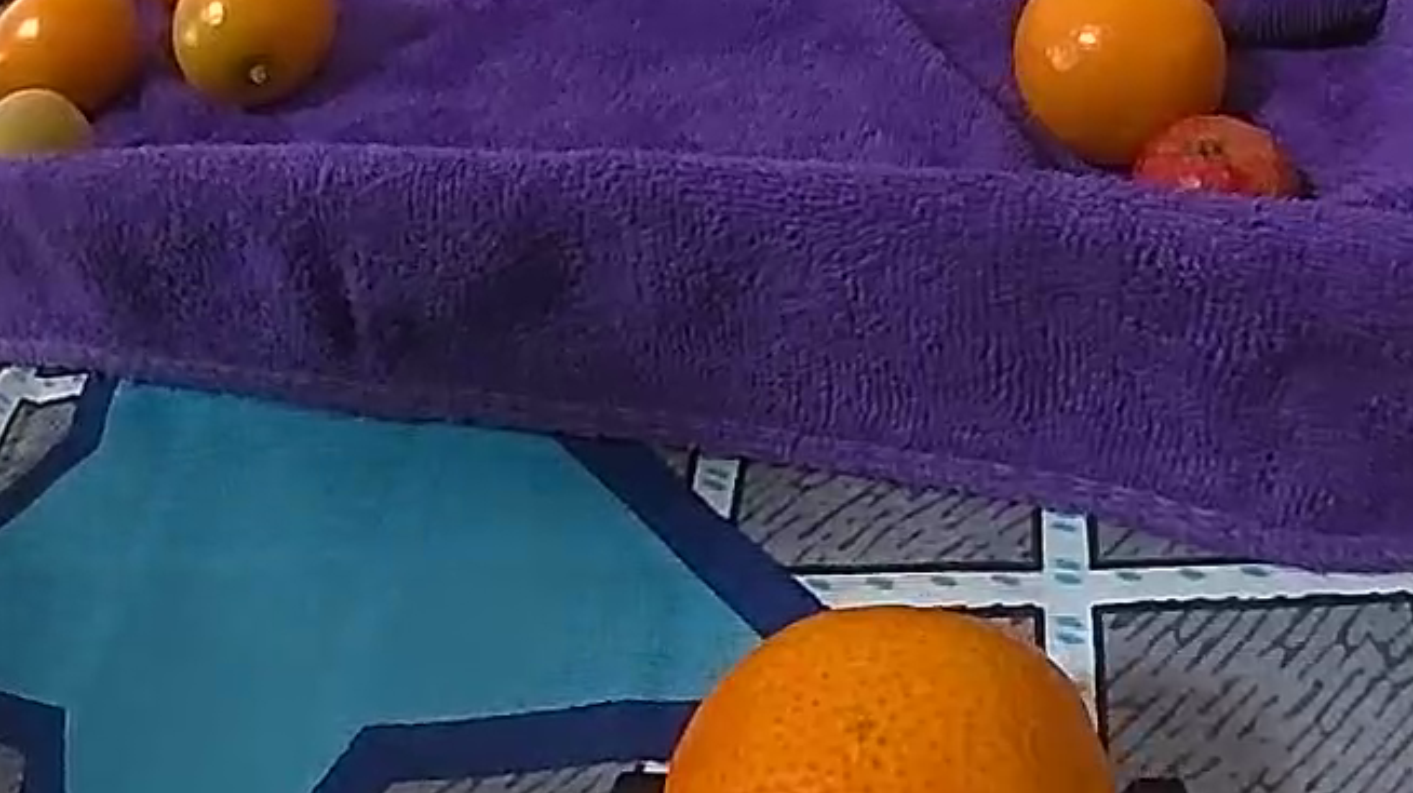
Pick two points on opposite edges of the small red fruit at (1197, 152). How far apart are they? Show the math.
Actual span ≈ 1.9 cm
Opposite edges: (1145, 147), (1290, 161)
Apparent span = √((1290 - 1145)² + (161 - 147)²) = 146 px
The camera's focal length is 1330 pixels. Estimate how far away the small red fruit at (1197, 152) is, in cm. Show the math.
Distance = focal length · actual span / apparent span = 1330 · 1.9 / 146 = 17.3 cm
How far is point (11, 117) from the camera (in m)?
0.200
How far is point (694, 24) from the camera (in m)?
0.228
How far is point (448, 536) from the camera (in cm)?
16.0
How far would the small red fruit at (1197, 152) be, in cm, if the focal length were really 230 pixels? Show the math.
Distance = focal length · actual span / apparent span = 230 · 1.9 / 146 = 3.0 cm
